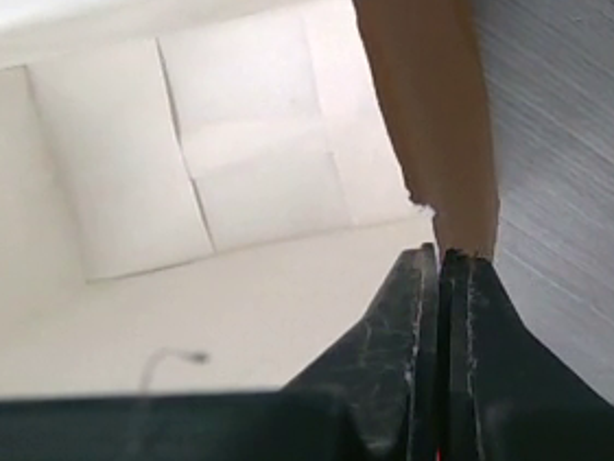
(1) What depth does the camera see the surface at [597, 116] at?
Solution: Approximately 38.1 centimetres.
(2) how far apart the surface at [326, 204] and the surface at [534, 149]
Solution: The distance is about 10.6 centimetres.
(3) how far apart the surface at [322, 154] and the surface at [492, 289]
Solution: About 23.4 centimetres apart.
(4) Compute the depth of the surface at [492, 289] in camera coordinates.
Solution: Estimated at 12.0 centimetres.
(5) is the surface at [521, 333] more distant from the lens than the surface at [534, 149]
Solution: no
(6) What distance separates the surface at [322, 154] from the camera?
Solution: I'd estimate 35.1 centimetres.
(7) What's the depth to the surface at [326, 204]?
Solution: About 36.0 centimetres.
